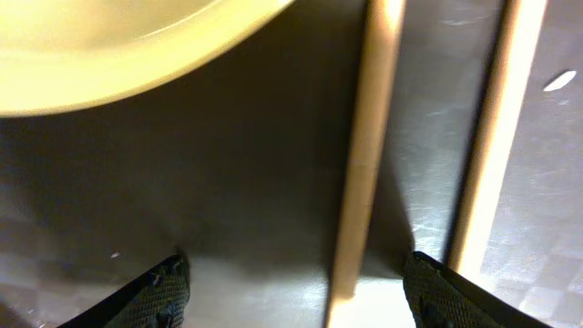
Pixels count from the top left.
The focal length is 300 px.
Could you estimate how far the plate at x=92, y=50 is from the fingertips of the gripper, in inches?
3.3 inches.
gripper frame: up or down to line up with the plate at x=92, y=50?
Up.
